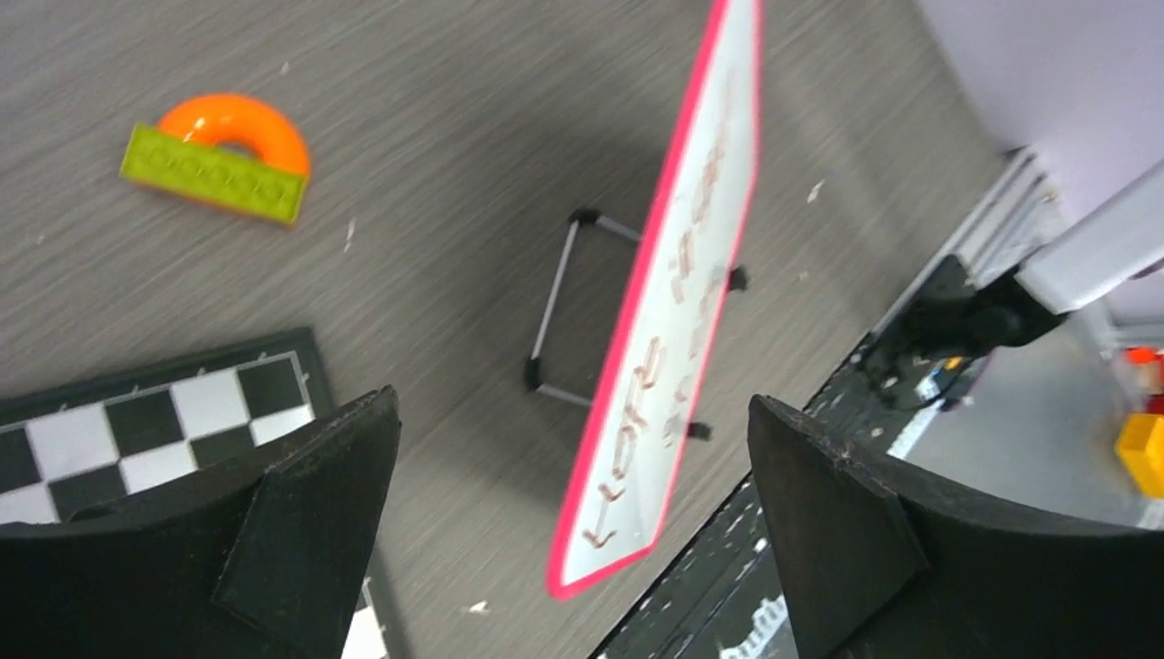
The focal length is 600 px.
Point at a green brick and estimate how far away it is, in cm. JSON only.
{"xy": [191, 170], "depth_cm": 36.5}
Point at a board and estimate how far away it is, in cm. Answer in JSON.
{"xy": [107, 435], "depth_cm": 34.8}
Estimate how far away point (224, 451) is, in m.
0.370
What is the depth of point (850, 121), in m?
0.624
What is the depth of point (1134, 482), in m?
0.799
